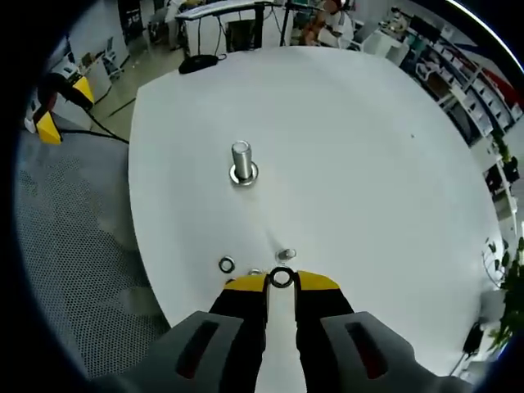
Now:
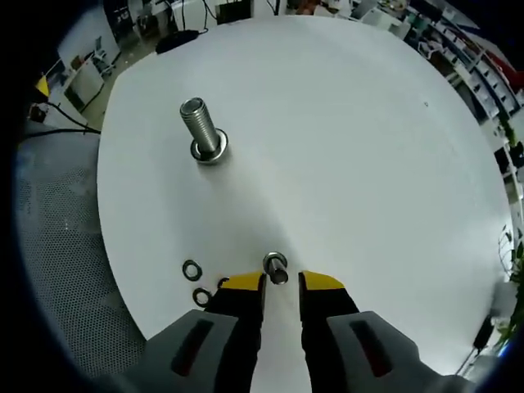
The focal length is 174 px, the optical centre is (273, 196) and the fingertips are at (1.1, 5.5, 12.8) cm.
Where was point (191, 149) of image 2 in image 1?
[229, 173]
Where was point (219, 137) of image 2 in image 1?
[251, 168]
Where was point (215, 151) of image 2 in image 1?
[249, 178]
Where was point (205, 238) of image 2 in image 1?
[238, 241]
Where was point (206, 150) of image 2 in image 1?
[242, 177]
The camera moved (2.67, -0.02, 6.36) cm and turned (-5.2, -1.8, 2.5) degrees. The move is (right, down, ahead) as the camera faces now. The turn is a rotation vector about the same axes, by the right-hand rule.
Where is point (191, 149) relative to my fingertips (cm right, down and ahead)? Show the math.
Same point in image 1: (229, 173)
Lens distortion: too large to triangulate
Depth ≈ 14.7 cm
Right of the camera ≈ -7.8 cm
Down from the camera ≈ -4.5 cm
Offset = (right, down, depth) - fingertips = (-7.8, -4.5, 14.7) - (1.1, 5.5, 12.8) = (-8.9, -10.0, 1.9) cm
Would closing now pinch that exact spot? no
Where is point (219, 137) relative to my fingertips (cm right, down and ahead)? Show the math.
Same point in image 1: (251, 168)
Lens distortion: too large to triangulate
Depth ≈ 14.3 cm
Right of the camera ≈ -4.9 cm
Down from the camera ≈ -5.3 cm
Offset = (right, down, depth) - fingertips = (-4.9, -5.3, 14.3) - (1.1, 5.5, 12.8) = (-6.0, -10.8, 1.5) cm
Would closing now pinch that exact spot? no
